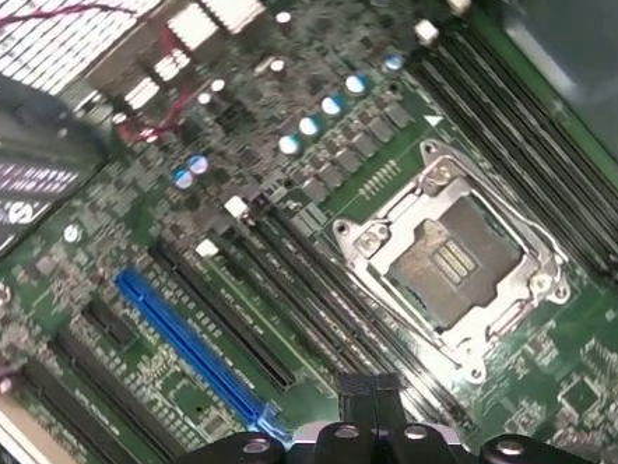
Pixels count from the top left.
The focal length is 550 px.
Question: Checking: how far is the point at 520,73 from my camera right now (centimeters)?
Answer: ~25.5 centimeters

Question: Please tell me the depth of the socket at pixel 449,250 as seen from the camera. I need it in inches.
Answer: ~10.0 inches

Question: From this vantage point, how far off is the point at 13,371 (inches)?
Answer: ~10.2 inches

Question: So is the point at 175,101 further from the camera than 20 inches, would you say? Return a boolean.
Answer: false

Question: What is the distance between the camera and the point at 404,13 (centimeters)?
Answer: ~25.4 centimeters

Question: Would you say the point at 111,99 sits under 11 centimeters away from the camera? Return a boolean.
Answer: false

